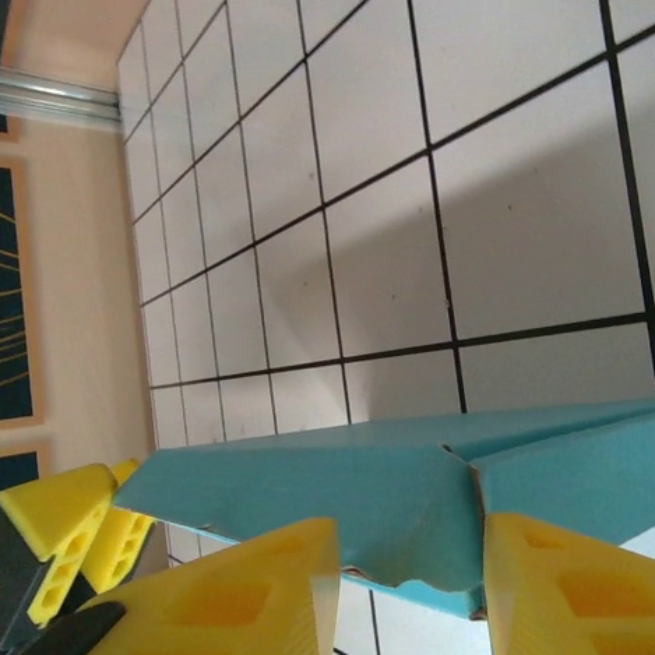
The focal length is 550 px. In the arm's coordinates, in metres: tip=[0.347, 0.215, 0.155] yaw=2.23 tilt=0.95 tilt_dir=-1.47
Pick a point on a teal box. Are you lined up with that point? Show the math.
Teal box: at (408, 488)
Where the gripper would land, going straight down: (523, 504)
Offset right in the picture ≈ -0.013 m
Offset up in the picture ≈ 0.004 m
Picture right, in the arm's axes = (cos(yaw), sin(yaw)) = (cos(2.23), sin(2.23)) = (-0.612, 0.790)
Picture up, in the arm's axes = (-sin(yaw), cos(yaw)) = (-0.790, -0.612)
Move = offset right * picture right + offset up * picture up = -0.013 * (-0.612, 0.790) + 0.004 * (-0.790, -0.612) = (0.005, -0.013) m
New position = tip + move = (0.347, 0.215) + (0.005, -0.013) = (0.352, 0.202) m
Length of the move = sqrt(0.005^2 + (-0.013)^2) = 0.014 m
Lined up (within 0.02 m)? 0.014 < 0.02, so yes
